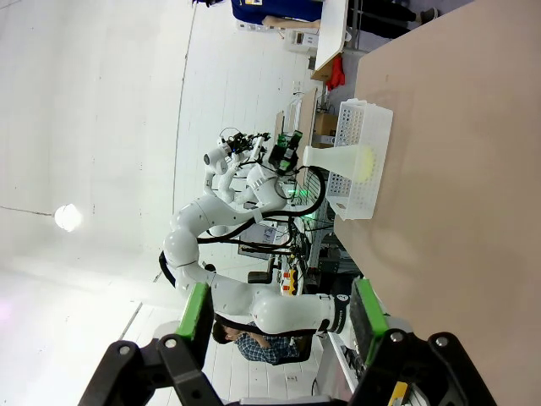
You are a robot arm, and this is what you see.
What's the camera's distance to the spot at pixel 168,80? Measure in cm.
371 centimeters
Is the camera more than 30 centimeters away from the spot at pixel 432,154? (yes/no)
yes
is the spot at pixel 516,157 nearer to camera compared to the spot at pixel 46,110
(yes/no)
yes
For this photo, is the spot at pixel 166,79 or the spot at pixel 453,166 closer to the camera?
the spot at pixel 453,166
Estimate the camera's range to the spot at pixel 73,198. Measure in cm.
395 centimeters
